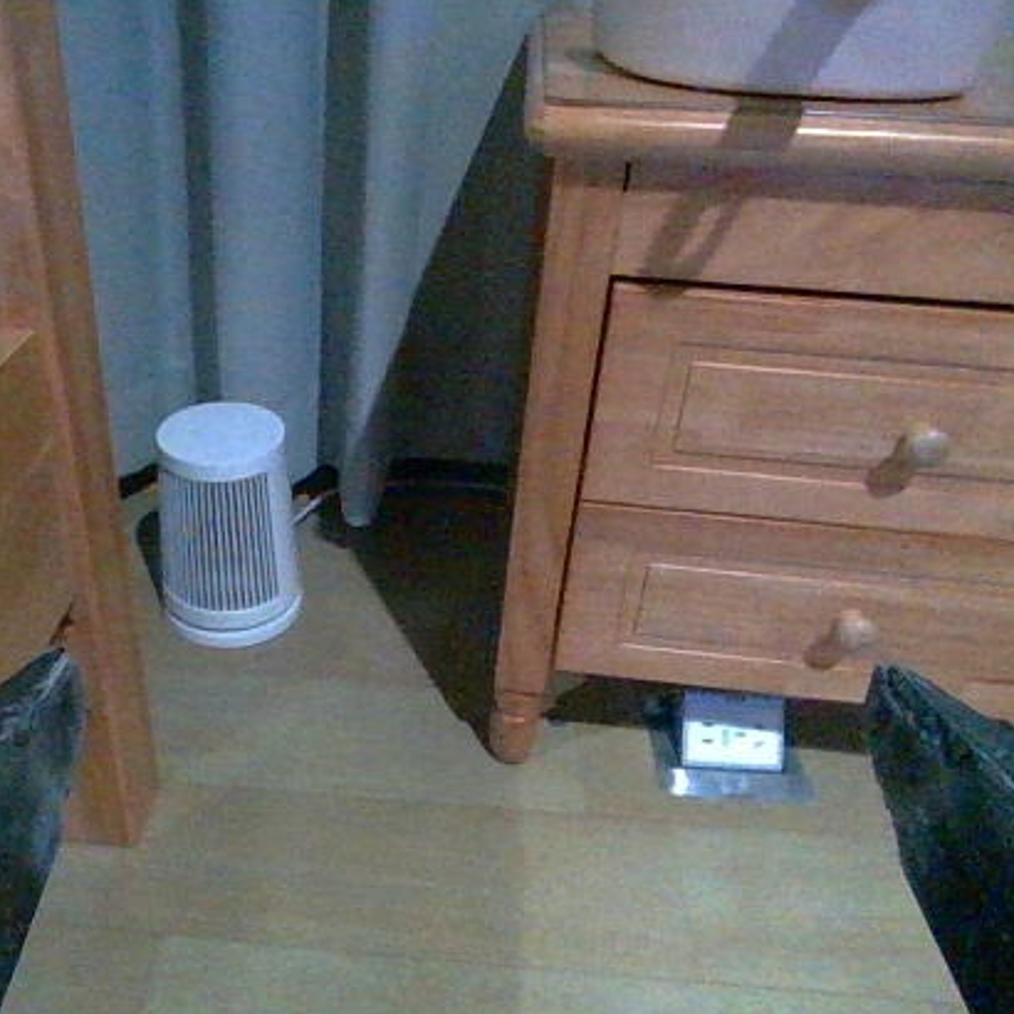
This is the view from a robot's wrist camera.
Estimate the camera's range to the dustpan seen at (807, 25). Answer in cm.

48.1 cm or so.

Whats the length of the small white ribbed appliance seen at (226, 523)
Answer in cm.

I'd guess 21.2 cm.

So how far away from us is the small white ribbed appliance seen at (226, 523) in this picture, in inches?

It's about 32.8 in away.

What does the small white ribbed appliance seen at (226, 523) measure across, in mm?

116 mm, roughly.

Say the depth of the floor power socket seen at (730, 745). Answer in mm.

The floor power socket seen at (730, 745) sits about 730 mm away.

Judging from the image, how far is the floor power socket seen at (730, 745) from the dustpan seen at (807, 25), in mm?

I get 490 mm.

